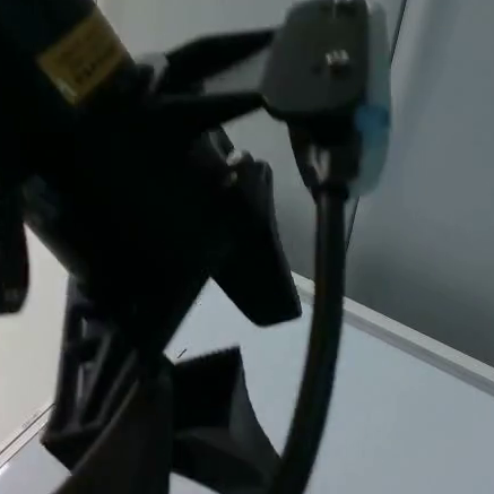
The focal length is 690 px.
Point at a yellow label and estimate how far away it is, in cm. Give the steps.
Location: (77, 54)
Edges: (65, 35), (105, 81)
Span in pixels = sqrt((105 - 65)**2 + (81 - 35)**2) = 61 px
True span ~ 1.5 cm
Depth = focal length * true span / span in pixels = 690 * 1.5 / 61 = 17.0 cm
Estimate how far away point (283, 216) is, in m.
0.86
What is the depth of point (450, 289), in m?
0.76
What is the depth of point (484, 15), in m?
0.60
